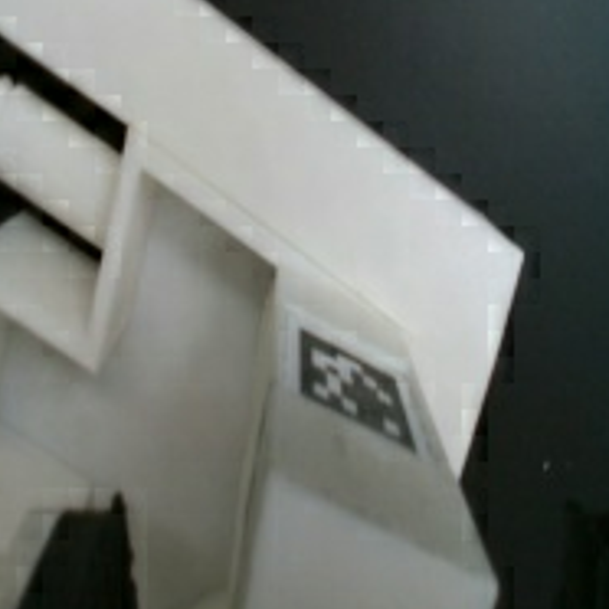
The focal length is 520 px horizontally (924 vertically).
Measure point (243, 76) to point (165, 335), straight line. Use cm. Format: JSON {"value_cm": 5.7}
Measure point (404, 469) to point (564, 384), straight line. Use cm. Format: JSON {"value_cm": 10.3}
Measure point (122, 338) to point (446, 394), straight line. Use cm. Format: JSON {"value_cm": 9.1}
i need the depth for point (404, 469)
Use cm. Format: JSON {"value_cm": 7.6}
So how far away from us is point (446, 394) in this picture? Use cm. Format: JSON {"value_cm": 12.4}
farther from camera: point (243, 76) or point (122, 338)? Format: JSON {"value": "point (122, 338)"}
What depth does the camera see point (184, 217) at? Use cm. Format: JSON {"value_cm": 14.6}
Depth reading at point (564, 384)? Use cm. Format: JSON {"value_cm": 15.7}
